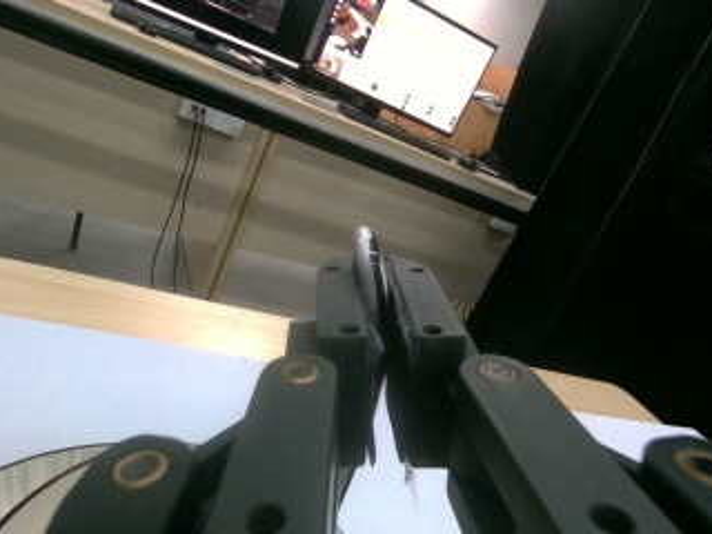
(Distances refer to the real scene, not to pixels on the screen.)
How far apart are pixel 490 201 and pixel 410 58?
2.066 feet

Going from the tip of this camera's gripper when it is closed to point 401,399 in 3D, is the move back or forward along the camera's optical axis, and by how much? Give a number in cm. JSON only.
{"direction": "back", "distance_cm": 2.8}

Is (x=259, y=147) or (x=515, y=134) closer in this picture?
(x=259, y=147)

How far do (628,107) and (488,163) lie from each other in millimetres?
747

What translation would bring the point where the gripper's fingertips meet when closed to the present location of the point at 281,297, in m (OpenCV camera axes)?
(-0.250, 0.092, 1.467)

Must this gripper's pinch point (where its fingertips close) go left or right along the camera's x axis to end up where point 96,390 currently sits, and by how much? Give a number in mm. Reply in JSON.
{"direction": "left", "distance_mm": 146}

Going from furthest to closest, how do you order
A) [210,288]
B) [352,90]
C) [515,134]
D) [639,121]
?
1. [515,134]
2. [352,90]
3. [210,288]
4. [639,121]

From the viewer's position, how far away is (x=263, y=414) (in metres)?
0.06

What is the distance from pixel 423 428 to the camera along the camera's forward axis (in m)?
0.08

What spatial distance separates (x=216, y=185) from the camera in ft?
4.23

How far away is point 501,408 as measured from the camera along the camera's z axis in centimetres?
6.4

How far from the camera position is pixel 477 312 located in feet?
4.77

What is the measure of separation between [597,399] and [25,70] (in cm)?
124.5

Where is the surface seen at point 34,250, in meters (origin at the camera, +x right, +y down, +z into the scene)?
(-0.917, -0.047, 1.313)

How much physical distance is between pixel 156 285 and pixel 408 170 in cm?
80.8

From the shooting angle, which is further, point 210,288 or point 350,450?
point 210,288

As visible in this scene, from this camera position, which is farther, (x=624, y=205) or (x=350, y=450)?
(x=624, y=205)

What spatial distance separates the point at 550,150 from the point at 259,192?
1.00 meters

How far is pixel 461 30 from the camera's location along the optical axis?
5.227ft

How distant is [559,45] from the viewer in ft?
5.67

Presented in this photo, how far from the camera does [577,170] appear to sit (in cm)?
129.6

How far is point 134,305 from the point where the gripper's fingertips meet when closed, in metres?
0.31

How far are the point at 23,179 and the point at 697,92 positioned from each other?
1613 millimetres

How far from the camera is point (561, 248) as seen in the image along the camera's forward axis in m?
1.38

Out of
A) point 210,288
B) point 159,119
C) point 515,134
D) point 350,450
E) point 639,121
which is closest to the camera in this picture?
point 350,450

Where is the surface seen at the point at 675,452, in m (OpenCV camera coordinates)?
(0.038, 0.022, 0.060)

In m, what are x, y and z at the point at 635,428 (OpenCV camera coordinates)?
(0.307, 0.179, 0.550)
